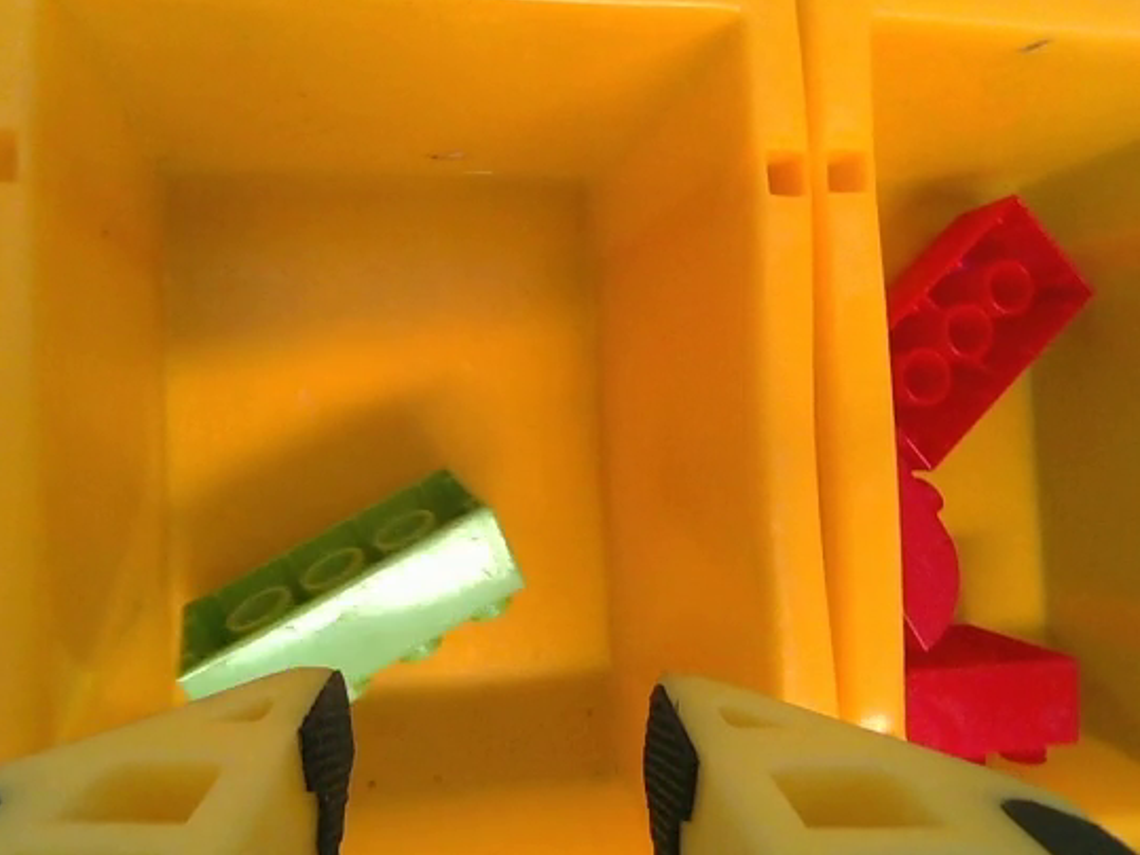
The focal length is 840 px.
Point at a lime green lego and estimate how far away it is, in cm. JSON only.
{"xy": [362, 597], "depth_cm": 14.3}
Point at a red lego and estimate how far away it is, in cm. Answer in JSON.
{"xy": [986, 297], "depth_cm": 19.5}
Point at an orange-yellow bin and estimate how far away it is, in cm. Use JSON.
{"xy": [339, 212], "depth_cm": 18.8}
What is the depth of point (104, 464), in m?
0.14
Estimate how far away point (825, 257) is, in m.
0.13
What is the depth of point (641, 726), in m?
0.18
